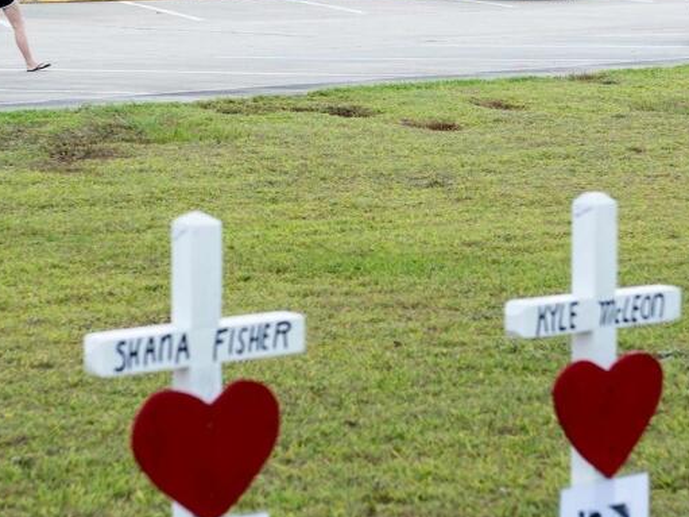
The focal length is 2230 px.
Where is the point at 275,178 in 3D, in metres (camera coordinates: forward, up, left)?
(13.19, 0.47, 0.41)

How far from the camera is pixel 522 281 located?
32.8 feet

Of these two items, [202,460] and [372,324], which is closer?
[202,460]

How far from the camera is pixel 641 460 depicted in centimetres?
682

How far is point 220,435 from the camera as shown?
14.2 feet

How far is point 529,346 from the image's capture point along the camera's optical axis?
28.1 feet

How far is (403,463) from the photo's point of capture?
6.82 metres

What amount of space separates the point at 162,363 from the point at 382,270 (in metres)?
6.10

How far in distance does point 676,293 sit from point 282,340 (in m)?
1.07

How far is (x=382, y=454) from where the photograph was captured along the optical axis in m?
6.97

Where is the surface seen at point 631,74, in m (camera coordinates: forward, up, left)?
(18.65, 1.53, -2.40)

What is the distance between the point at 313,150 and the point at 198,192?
1777mm

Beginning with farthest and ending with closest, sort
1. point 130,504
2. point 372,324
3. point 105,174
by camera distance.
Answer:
point 105,174 → point 372,324 → point 130,504

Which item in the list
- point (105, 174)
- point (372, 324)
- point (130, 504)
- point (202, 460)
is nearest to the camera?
point (202, 460)

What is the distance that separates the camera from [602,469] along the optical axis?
488 centimetres

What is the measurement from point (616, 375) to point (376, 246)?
614 cm

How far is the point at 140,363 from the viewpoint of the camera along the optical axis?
4.22 meters

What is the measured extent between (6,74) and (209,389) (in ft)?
53.9

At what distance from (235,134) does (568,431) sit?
1017 cm

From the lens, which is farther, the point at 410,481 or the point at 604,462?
the point at 410,481

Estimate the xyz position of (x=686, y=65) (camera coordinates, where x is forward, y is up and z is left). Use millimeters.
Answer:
(19594, 1695, -3011)

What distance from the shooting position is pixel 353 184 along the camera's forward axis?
13100 millimetres

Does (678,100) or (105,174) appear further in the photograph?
(678,100)
